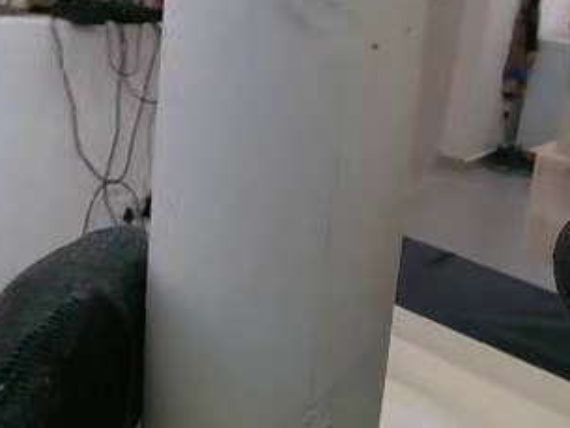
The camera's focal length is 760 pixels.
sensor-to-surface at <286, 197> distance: 7.8 centimetres
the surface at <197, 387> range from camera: 8.5 centimetres
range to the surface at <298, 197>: 7.8 centimetres
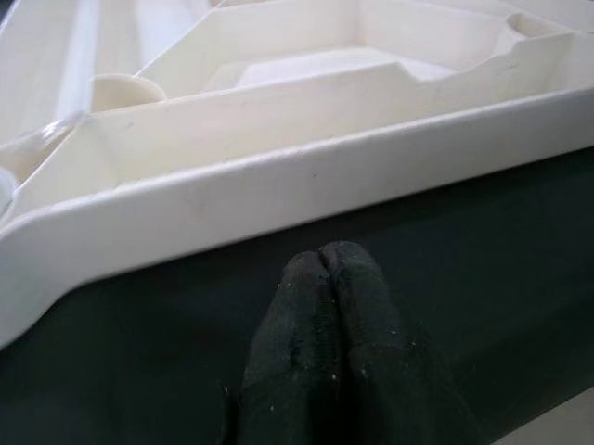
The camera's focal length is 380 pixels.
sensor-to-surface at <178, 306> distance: 11.3 centimetres
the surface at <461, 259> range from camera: 12.8 centimetres
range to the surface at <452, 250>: 12.9 centimetres
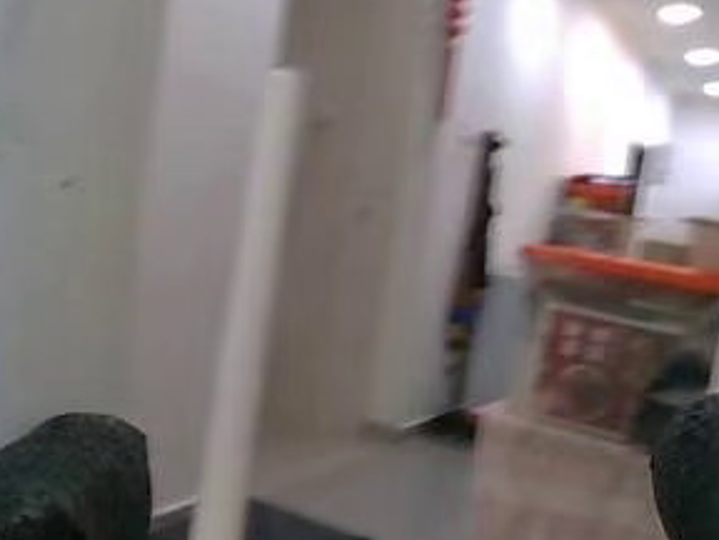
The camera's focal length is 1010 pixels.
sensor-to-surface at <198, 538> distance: 65.4 centimetres
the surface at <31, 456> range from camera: 8.4 centimetres
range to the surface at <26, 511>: 7.2 centimetres
